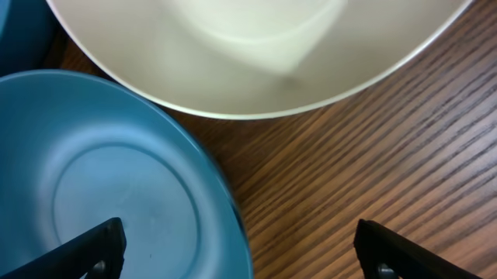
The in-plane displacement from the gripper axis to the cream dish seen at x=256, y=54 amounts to 0.2 inches to the right and 2.1 inches up.
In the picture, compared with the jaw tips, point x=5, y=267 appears lower.
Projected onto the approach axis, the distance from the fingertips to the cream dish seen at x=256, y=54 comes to 3.4 inches.
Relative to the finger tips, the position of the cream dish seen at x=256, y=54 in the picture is higher.
